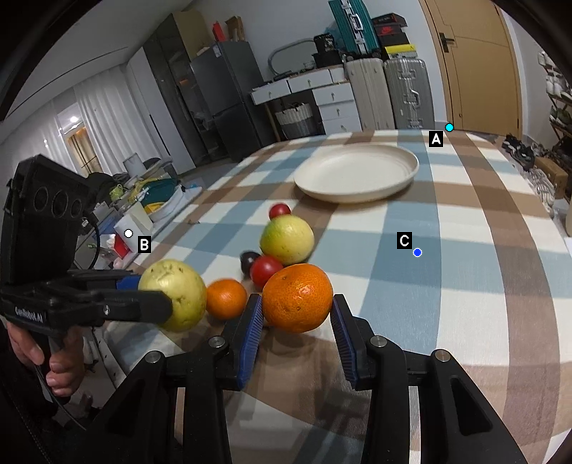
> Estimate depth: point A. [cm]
156.7 centimetres
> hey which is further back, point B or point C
point B
